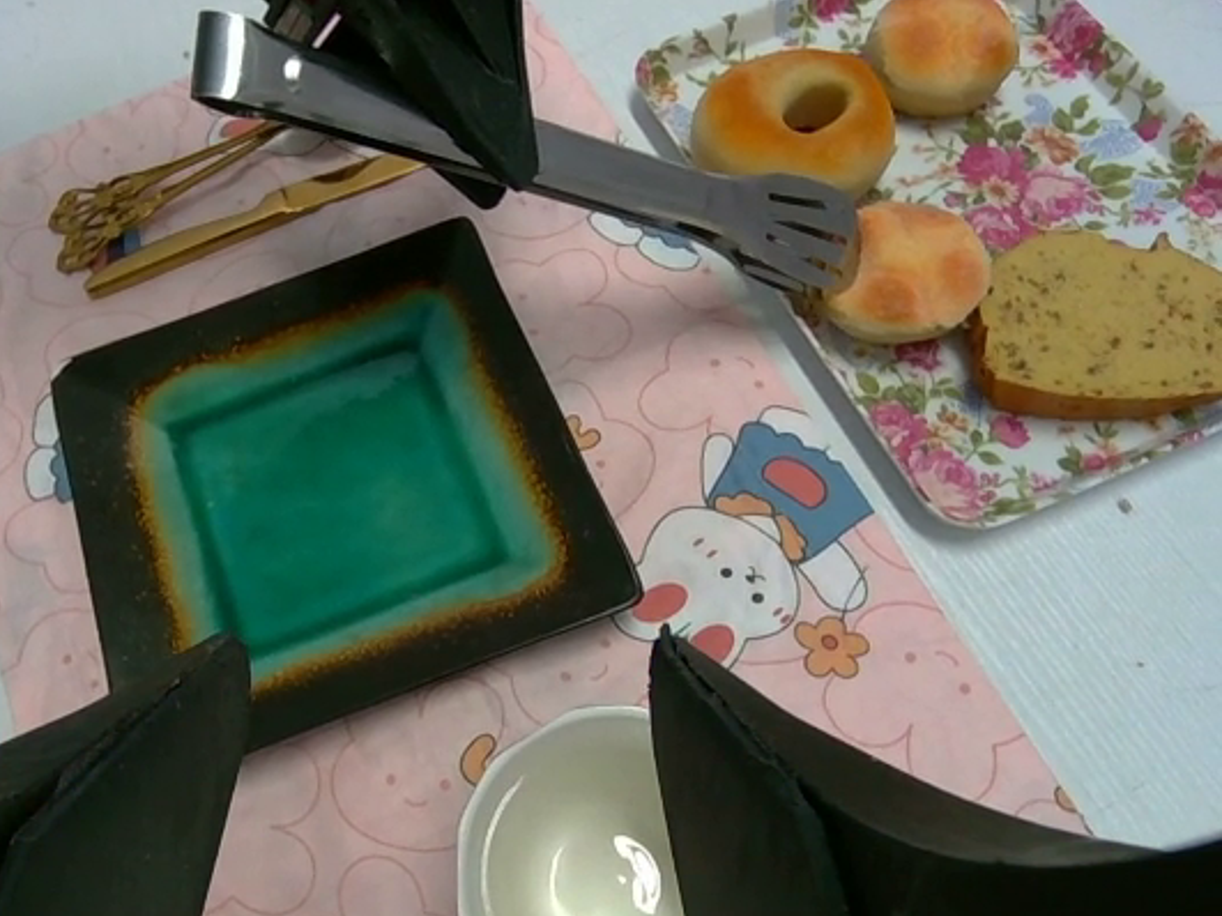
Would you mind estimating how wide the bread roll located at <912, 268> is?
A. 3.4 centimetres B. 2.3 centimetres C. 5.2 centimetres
C
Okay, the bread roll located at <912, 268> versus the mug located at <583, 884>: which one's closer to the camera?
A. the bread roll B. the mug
B
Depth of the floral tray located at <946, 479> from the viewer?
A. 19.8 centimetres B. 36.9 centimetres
B
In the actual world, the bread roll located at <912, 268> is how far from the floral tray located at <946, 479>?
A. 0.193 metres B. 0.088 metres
B
